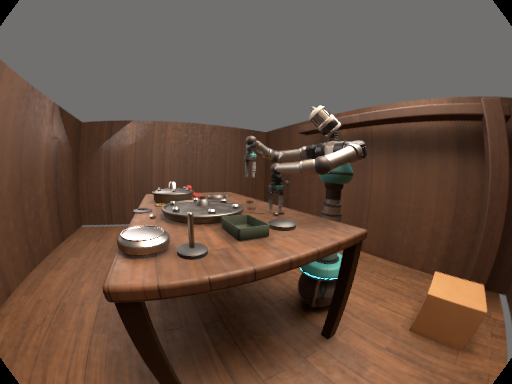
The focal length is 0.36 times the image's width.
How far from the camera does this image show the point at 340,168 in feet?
3.249

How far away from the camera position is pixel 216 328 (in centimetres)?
91.5

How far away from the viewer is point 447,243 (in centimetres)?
108.7

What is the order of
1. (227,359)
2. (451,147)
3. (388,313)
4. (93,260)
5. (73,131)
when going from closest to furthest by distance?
(227,359) → (388,313) → (451,147) → (93,260) → (73,131)

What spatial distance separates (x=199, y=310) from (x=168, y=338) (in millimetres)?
338

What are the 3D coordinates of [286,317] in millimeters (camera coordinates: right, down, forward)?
(209, 861, 1045)

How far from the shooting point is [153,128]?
2852 mm

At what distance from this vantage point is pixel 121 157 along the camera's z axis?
261.8cm

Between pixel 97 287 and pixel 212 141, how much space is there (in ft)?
10.144

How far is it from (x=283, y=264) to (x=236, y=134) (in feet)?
11.583

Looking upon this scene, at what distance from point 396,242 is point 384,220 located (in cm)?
31.3

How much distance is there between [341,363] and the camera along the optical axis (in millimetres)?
596

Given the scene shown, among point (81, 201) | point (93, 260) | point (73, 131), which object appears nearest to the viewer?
point (93, 260)

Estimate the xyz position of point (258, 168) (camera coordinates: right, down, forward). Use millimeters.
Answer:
(55, -520, 4038)

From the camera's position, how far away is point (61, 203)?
5.188ft

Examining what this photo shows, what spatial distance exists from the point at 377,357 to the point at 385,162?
197.0cm

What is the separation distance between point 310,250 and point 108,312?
139.9 centimetres

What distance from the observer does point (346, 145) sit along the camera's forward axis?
893 mm

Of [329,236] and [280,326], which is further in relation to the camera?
[280,326]

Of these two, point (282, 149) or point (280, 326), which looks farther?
point (282, 149)

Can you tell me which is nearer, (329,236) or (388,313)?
(329,236)

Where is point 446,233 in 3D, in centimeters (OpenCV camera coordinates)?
(194.7, 42.4, 111.2)

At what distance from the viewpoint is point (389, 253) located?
1.719m
